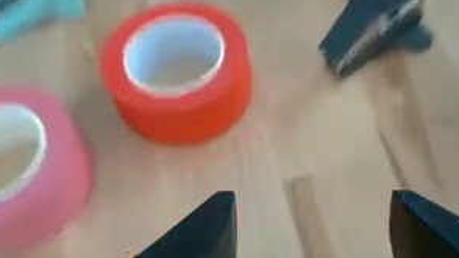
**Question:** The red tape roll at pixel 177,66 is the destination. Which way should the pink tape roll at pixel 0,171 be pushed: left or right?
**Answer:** right

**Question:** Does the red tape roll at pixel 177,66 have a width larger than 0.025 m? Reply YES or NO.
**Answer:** YES

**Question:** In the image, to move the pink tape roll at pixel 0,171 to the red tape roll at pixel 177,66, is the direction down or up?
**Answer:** up

